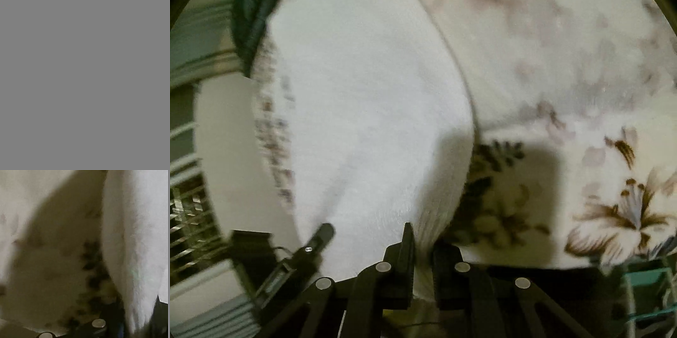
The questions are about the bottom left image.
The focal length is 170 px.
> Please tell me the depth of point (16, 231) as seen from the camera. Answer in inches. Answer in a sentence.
The depth of point (16, 231) is 6.5in.
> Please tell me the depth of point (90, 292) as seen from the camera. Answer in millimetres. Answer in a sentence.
Seen from the camera, point (90, 292) lies at a depth of 182mm.
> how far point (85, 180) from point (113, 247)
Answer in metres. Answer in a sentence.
The estimated distance from point (113, 247) to point (85, 180) is 0.089m.
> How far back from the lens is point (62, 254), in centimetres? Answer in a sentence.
Along the camera's viewing axis, point (62, 254) is 17.6cm out.
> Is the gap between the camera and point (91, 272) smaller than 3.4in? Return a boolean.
False
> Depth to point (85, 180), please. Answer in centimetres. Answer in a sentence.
Along the camera's viewing axis, point (85, 180) is 16.8cm out.
